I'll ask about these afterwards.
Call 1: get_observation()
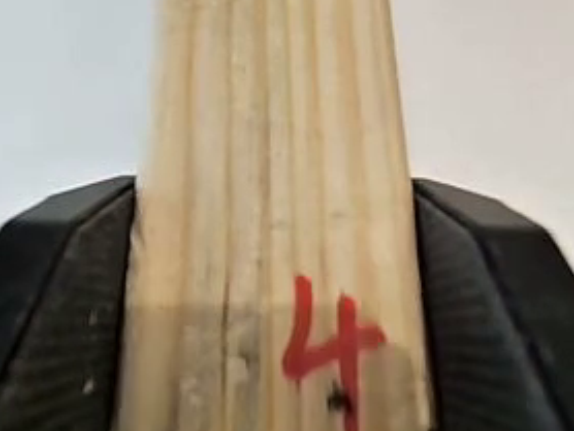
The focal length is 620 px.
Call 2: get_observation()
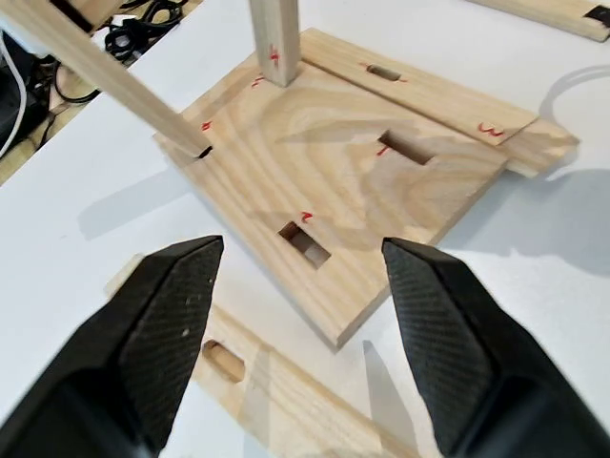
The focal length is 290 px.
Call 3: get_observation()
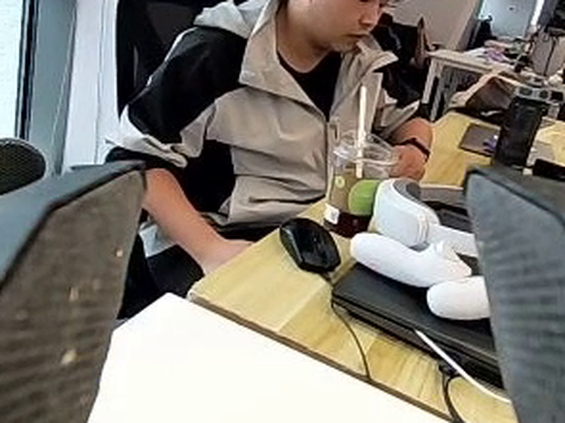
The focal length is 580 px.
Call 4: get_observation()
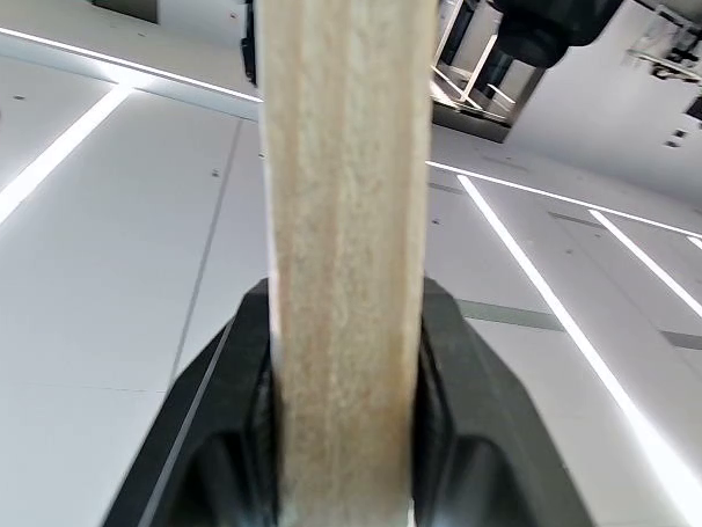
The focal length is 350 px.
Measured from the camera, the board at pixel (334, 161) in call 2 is 191 millimetres away.
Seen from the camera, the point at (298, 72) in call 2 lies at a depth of 240 millimetres.
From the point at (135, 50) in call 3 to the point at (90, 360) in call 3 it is 1167 millimetres.
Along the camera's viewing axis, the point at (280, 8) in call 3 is 1065 millimetres out.
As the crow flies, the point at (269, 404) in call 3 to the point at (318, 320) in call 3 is 148 millimetres.
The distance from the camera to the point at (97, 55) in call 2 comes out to 156 millimetres.
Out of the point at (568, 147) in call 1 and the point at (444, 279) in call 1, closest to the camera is the point at (444, 279) in call 1.
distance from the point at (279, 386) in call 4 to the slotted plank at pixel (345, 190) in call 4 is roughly 35 millimetres
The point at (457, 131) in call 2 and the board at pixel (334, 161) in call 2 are 78 millimetres apart.
